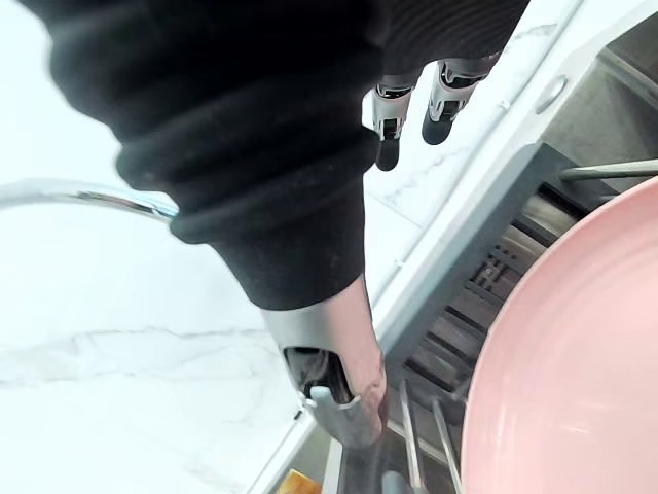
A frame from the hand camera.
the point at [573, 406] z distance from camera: 14.7 centimetres
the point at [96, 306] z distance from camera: 40.9 centimetres
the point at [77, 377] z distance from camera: 42.6 centimetres
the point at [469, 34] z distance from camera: 7.1 centimetres
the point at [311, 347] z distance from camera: 7.4 centimetres
